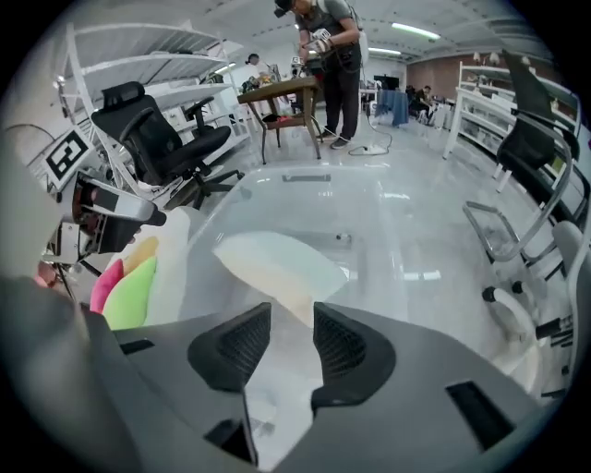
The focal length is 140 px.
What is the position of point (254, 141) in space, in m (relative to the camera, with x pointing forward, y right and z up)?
(2.098, -0.688, 1.517)

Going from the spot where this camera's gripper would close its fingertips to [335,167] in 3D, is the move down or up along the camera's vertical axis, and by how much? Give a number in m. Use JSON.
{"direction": "up", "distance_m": 0.254}

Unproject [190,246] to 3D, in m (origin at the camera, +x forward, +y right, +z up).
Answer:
(0.308, -0.266, -0.039)

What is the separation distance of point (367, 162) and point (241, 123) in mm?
2306

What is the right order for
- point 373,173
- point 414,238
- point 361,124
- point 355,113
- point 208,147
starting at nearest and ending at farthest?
1. point 373,173
2. point 414,238
3. point 208,147
4. point 355,113
5. point 361,124

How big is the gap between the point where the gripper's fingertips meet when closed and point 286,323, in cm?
36.1

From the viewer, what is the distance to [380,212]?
0.278 metres

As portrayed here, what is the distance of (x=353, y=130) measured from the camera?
117.0 cm

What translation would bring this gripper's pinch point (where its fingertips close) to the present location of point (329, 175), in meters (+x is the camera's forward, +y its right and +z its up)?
(0.327, 0.119, 0.233)

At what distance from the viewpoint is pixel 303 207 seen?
1.777 feet

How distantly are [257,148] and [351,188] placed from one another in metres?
1.845

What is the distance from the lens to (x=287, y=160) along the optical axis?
4.127 feet

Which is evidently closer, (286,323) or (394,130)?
(286,323)

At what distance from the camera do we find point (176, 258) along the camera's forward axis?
1.127ft

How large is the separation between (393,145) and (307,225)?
1.563 m

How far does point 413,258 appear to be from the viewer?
1.481ft

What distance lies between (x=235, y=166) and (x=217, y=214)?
1346mm

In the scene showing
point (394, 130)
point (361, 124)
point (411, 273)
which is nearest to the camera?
point (411, 273)

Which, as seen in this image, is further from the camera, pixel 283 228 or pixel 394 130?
pixel 394 130

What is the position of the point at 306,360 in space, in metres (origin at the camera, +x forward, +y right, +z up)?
(0.308, 0.031, -0.363)

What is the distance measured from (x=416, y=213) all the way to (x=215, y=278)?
0.929 meters

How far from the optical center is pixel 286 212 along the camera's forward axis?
1.907 ft

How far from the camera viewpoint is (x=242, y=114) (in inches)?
75.41

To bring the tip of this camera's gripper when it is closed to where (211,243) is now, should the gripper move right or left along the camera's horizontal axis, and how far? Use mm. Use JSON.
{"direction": "left", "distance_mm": 232}

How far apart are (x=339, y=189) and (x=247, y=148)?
2.044 metres

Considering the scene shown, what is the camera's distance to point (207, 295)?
1.172 ft

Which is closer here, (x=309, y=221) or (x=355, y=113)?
(x=309, y=221)
